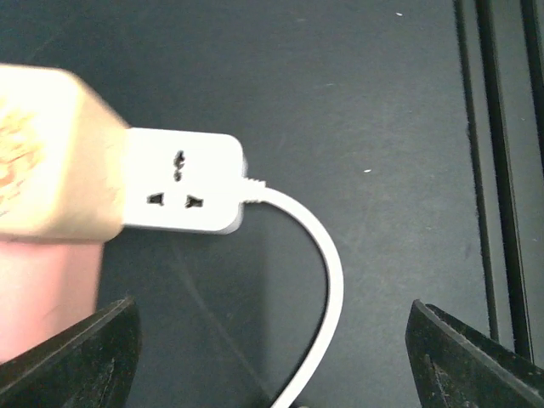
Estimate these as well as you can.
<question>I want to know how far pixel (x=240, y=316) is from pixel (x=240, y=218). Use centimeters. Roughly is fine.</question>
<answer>Around 5 cm.</answer>
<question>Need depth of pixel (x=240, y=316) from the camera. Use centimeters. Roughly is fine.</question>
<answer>It's roughly 19 cm from the lens.</answer>
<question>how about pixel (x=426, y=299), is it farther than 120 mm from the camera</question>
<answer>Yep.</answer>
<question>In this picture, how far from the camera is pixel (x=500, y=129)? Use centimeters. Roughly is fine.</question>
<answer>The camera is 20 cm from pixel (x=500, y=129).</answer>
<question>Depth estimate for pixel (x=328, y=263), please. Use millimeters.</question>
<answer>I'd estimate 188 mm.</answer>
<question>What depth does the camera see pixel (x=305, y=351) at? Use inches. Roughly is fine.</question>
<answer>It's about 7 in away.</answer>
